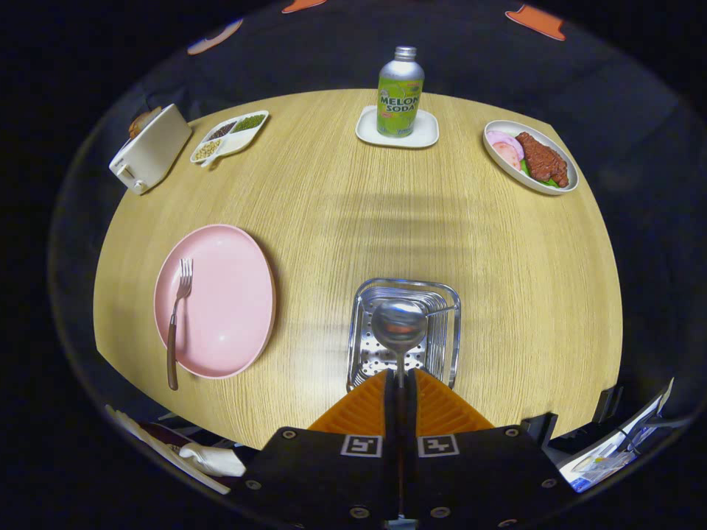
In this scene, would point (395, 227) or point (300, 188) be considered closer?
point (395, 227)

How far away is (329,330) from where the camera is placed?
25.1cm

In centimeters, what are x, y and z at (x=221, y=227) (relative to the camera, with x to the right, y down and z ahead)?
(-17.4, -5.5, 27.7)

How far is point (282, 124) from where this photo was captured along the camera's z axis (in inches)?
14.88

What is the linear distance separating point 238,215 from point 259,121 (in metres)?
0.249

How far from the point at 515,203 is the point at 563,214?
100mm

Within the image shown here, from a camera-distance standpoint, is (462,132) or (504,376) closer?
(504,376)

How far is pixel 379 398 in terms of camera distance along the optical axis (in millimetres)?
103

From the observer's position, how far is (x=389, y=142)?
0.327 metres

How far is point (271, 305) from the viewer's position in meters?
0.240

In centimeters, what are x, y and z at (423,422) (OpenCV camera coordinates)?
(2.5, 7.5, 7.6)

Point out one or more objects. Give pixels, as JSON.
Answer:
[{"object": "wire cutlery holder", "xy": [377, 364]}, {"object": "fork", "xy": [173, 344]}]

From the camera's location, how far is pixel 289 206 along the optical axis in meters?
0.310

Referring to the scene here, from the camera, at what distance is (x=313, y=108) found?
0.389 meters

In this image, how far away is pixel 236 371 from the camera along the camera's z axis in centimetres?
21.8

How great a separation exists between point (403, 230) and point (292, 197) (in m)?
0.161

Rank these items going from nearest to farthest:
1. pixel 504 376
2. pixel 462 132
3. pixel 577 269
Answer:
pixel 504 376 < pixel 577 269 < pixel 462 132

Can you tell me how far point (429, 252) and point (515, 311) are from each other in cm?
13.5
